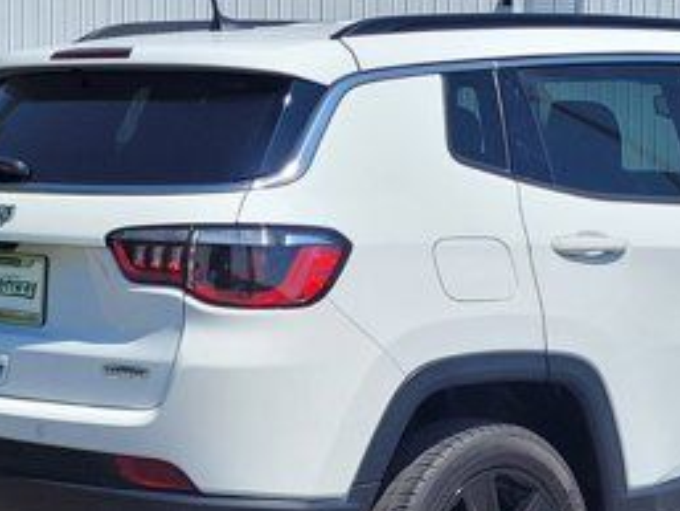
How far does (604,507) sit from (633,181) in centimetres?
94

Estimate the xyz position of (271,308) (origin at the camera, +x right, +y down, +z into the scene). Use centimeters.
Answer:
(-17, 13, 503)

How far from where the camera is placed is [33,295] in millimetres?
5405

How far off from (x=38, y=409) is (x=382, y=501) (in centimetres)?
92

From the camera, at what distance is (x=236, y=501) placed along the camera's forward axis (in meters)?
5.03

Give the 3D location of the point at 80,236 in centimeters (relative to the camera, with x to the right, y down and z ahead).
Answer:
(-65, -5, 525)

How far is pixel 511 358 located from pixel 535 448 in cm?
28

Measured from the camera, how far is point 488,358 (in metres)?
5.36

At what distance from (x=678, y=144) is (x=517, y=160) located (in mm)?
698

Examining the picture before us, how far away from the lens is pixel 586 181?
18.8 feet

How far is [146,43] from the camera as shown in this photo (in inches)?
225

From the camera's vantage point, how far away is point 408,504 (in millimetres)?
5241

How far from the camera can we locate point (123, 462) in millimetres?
5123

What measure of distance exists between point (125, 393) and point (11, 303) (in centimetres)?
51

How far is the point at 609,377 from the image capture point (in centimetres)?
564

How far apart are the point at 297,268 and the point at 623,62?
1.52 metres

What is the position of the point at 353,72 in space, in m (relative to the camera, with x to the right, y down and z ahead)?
(0.04, -0.48, 5.40)

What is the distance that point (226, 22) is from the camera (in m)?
6.40
